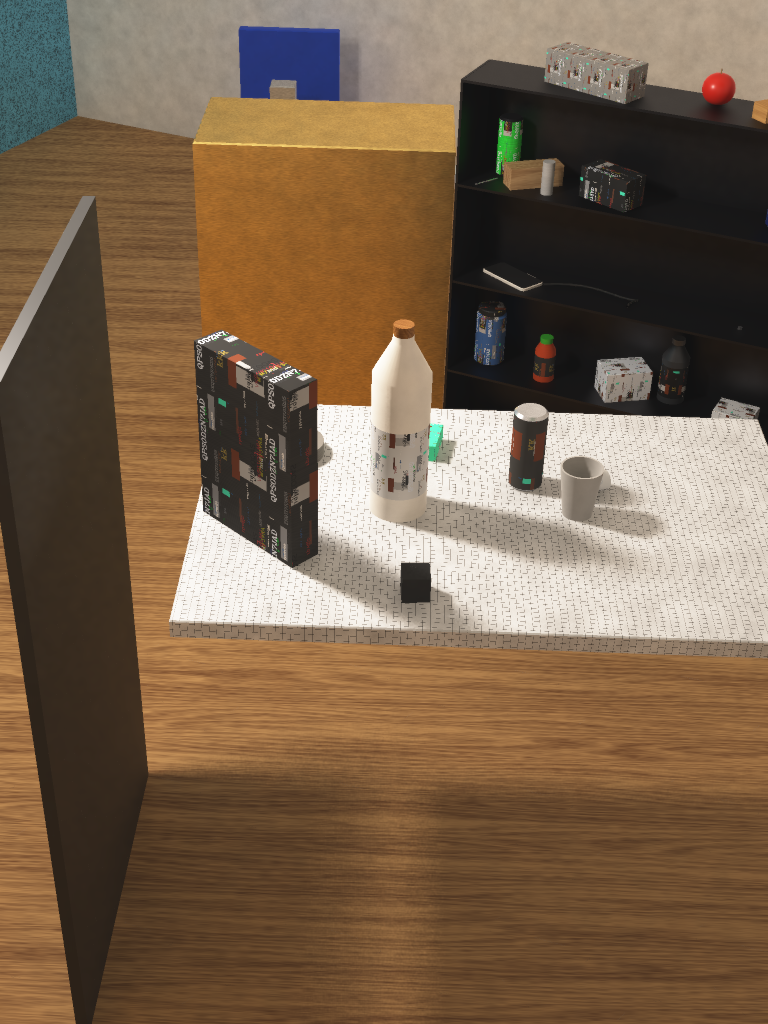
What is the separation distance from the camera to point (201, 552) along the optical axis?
2.103 meters

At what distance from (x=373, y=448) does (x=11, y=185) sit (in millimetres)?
3994

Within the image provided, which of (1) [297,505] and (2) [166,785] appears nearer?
(1) [297,505]

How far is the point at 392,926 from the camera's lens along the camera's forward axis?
2.677 m

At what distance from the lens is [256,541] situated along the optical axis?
83.28 inches

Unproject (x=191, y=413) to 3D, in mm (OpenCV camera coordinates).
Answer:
(-565, -289, 4224)

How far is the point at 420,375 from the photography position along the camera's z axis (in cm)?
205.7

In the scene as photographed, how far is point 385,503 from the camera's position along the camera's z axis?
7.107ft

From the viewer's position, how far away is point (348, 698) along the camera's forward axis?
3.201 meters

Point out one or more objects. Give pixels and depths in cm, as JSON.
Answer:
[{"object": "box", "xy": [258, 446], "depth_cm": 201.5}, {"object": "bottle", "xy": [400, 429], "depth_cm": 208.9}]

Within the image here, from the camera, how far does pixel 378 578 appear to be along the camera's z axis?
2061mm

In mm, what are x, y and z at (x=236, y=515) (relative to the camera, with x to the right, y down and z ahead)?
(-218, 5, 2127)

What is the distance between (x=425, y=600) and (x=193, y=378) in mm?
2527

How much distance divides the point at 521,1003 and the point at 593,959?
170 mm

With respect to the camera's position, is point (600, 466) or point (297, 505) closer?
point (297, 505)

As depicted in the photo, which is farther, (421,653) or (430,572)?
(421,653)

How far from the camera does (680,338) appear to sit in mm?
3310

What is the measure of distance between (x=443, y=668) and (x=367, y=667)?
0.571 feet
